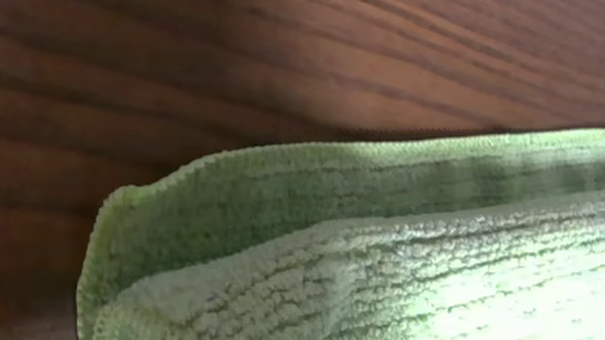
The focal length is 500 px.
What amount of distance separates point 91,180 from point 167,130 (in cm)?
2.2

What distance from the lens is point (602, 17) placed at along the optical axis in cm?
24.4

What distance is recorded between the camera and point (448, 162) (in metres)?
0.172

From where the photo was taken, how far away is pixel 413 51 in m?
0.171

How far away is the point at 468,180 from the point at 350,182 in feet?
0.173

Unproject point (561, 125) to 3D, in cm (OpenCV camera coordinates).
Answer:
(11.2, -1.9, 22.5)

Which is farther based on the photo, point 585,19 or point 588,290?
point 585,19

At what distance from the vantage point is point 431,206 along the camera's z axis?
0.544ft

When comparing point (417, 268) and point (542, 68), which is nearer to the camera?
point (417, 268)

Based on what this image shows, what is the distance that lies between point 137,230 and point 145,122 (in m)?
0.026

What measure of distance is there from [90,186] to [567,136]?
190mm

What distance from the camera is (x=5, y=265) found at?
0.329 feet

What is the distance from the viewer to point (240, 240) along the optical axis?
0.126m

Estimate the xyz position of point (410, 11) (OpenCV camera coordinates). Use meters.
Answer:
(0.035, -0.051, 0.169)

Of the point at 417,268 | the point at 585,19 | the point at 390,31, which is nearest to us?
the point at 417,268

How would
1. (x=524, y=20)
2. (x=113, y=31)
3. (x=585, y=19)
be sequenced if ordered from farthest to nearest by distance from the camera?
(x=585, y=19) > (x=524, y=20) > (x=113, y=31)

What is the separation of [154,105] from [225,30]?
2.8 centimetres

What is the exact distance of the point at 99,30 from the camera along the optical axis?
112 millimetres

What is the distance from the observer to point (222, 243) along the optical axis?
0.124m

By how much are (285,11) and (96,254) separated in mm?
82

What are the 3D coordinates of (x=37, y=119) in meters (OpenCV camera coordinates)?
(-0.056, -0.011, 0.104)

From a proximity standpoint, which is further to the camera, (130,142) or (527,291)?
(527,291)

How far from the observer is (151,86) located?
11.9 centimetres
